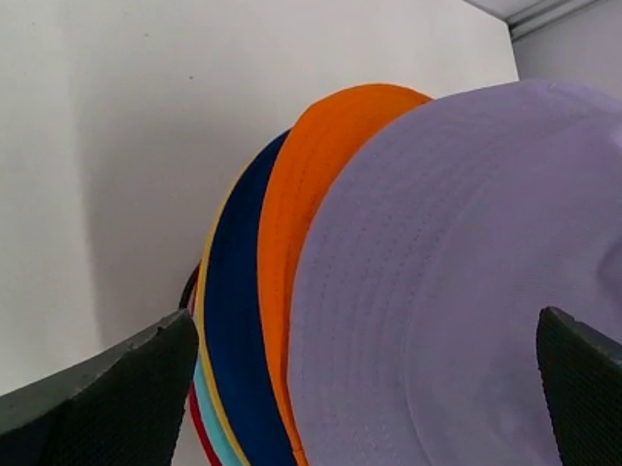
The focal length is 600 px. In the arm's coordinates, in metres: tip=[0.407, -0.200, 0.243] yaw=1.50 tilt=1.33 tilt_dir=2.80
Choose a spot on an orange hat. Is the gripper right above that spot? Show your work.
Orange hat: pixel (343, 120)
Spot straight below the gripper: (32, 391)
Gap right in the picture ≈ 0.059 m
Gap up in the picture ≈ 0.113 m
Picture right, in the arm's axes = (cos(yaw), sin(yaw)) = (cos(1.50), sin(1.50)) = (0.071, 0.997)
Picture up, in the arm's axes = (-sin(yaw), cos(yaw)) = (-0.997, 0.071)
Move = gap right × picture right + gap up × picture up = 0.059 × (0.071, 0.997) + 0.113 × (-0.997, 0.071) = (-0.108, 0.067) m
New position = tip + move = (0.407, -0.200) + (-0.108, 0.067) = (0.299, -0.133) m
Distance to move = √((-0.108)² + 0.067²) = 0.127 m
Lined up (within 0.02 m)? 0.127 ≥ 0.02, so no
